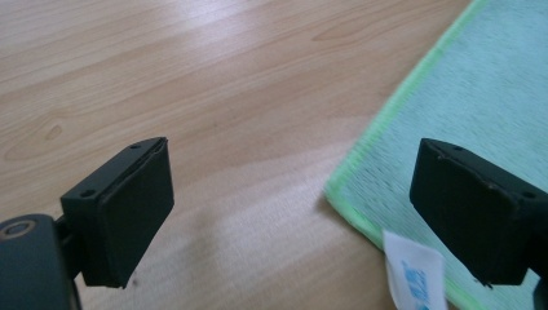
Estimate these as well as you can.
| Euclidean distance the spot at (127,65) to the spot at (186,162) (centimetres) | 7.8 |
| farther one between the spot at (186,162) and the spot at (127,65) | spot at (127,65) |
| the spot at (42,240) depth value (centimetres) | 5.6 |
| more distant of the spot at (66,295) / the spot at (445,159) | spot at (445,159) |
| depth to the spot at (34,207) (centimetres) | 12.7 |
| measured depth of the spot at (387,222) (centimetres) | 12.5 |
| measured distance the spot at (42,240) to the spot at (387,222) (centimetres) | 12.0 |
